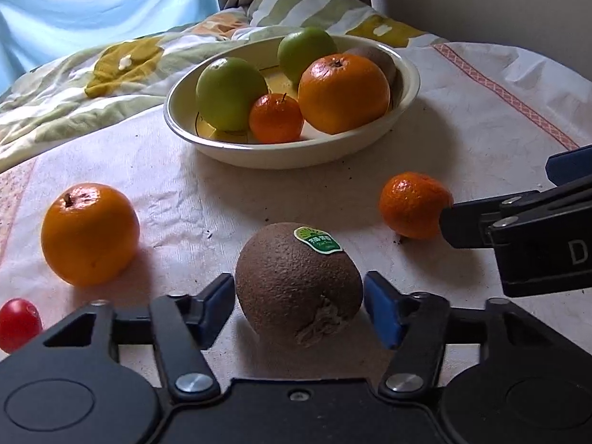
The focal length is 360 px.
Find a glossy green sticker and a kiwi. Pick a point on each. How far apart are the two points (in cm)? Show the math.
Glossy green sticker: pixel (322, 242), depth ~ 13.3 cm
Kiwi: pixel (298, 296), depth ~ 11.9 cm
Offset across the image ~ 1.9 cm
Depth offset = 13.3 - 11.9 = 1.4 cm
Total distance = sqrt(offset across the image**2 + depth offset**2) = sqrt(1.9**2 + 1.4**2) = 2.4 cm
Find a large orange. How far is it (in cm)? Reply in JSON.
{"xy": [91, 231], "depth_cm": 15.9}
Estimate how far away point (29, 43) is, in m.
1.079
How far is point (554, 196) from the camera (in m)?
0.078
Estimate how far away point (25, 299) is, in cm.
17.5
